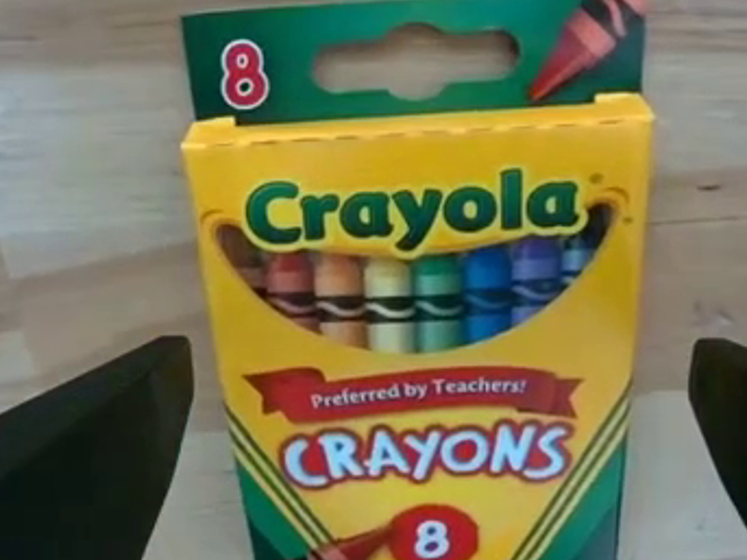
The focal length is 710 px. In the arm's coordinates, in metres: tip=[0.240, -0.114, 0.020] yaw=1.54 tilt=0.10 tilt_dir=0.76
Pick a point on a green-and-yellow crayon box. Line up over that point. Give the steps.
Green-and-yellow crayon box: at (423, 225)
Going straight down, the gripper lands at: (438, 346)
Gap right in the picture ≈ -0.003 m
Gap up in the picture ≈ 0.021 m
Picture right, in the arm's axes = (cos(yaw), sin(yaw)) = (cos(1.54), sin(1.54)) = (0.031, 1.000)
Picture up, in the arm's axes = (-sin(yaw), cos(yaw)) = (-1.000, 0.031)
Move = gap right × picture right + gap up × picture up = -0.003 × (0.031, 1.000) + 0.021 × (-1.000, 0.031) = (-0.021, -0.002) m
New position = tip + move = (0.240, -0.114) + (-0.021, -0.002) = (0.219, -0.116) m
Distance to move = √((-0.021)² + (-0.002)²) = 0.021 m
Lined up already (within 0.02 m)? 0.021 ≥ 0.02, so no
